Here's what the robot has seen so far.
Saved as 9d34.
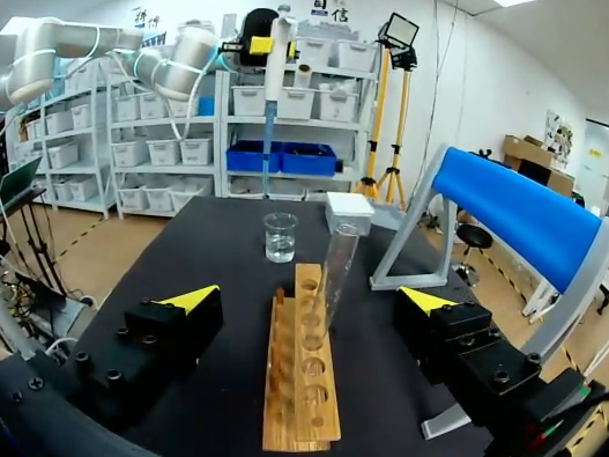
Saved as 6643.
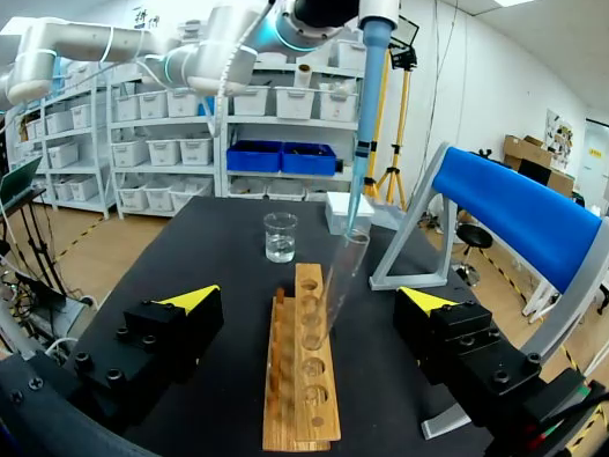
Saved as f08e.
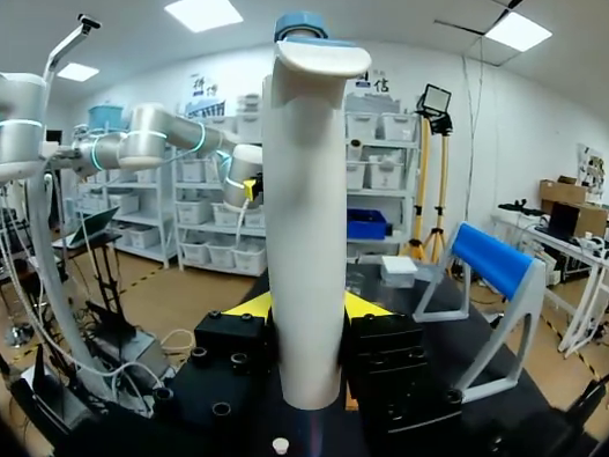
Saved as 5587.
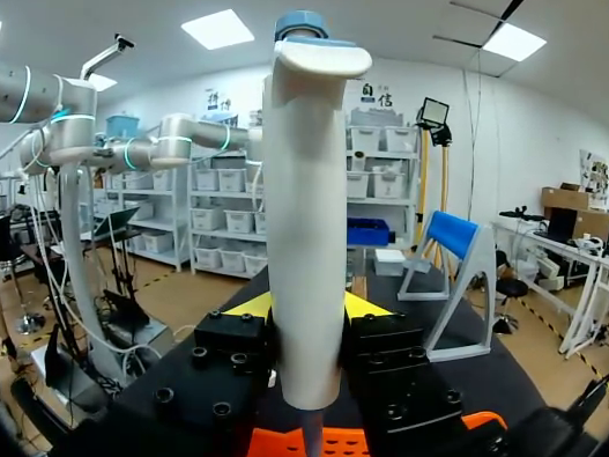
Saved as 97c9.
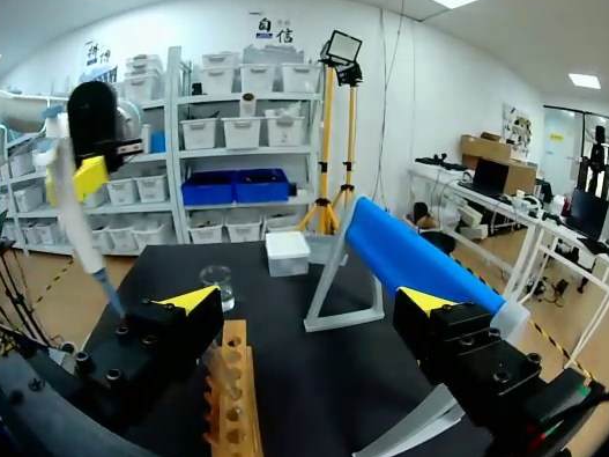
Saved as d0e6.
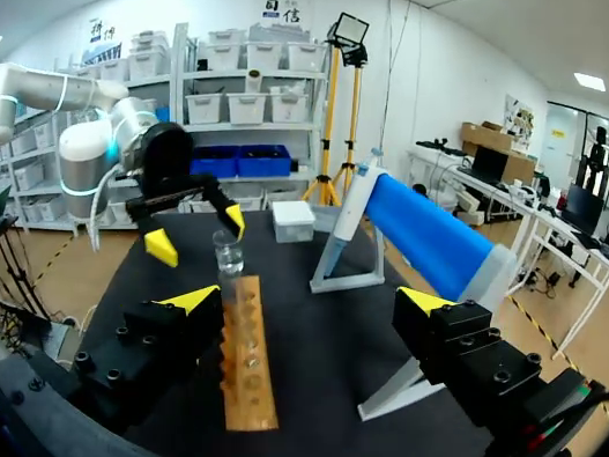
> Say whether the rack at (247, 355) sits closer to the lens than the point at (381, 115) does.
yes
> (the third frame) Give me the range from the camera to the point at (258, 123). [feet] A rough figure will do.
7 feet
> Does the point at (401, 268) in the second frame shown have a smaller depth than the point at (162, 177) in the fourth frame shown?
yes
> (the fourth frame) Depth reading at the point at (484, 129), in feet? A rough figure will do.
7 feet
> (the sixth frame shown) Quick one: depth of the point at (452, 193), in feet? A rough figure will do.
8 feet
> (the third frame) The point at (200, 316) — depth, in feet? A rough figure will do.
6 feet
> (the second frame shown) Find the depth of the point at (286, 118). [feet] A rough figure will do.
5 feet
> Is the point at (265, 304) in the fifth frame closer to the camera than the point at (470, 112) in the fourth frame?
yes
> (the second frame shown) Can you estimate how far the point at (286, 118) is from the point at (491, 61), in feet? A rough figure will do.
9 feet
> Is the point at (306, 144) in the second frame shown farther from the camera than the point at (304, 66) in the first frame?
yes
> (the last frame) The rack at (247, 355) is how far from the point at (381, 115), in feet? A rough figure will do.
9 feet
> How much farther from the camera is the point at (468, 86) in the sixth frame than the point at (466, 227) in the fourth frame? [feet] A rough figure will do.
6 feet
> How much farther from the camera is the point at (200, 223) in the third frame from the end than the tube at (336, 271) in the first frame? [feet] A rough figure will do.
8 feet
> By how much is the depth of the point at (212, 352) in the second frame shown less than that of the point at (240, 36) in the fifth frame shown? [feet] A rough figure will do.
5 feet
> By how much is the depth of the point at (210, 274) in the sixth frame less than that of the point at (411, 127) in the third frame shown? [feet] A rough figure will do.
4 feet
